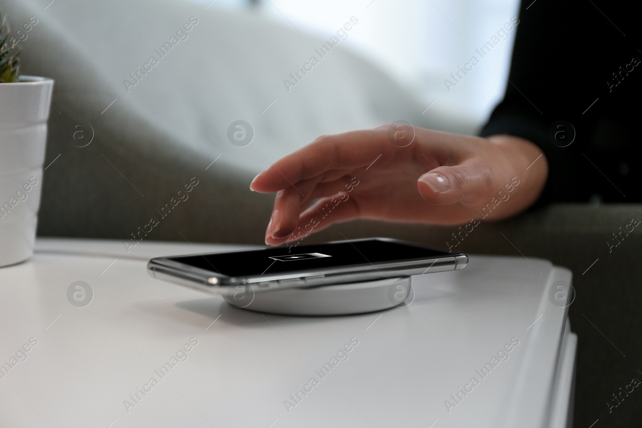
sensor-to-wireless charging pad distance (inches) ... 15.4
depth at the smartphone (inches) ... 15.5
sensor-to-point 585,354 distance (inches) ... 22.7
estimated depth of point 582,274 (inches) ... 22.4
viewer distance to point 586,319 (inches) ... 22.4
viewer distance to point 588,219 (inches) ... 22.4
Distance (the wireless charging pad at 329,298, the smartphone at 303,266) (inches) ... 0.8
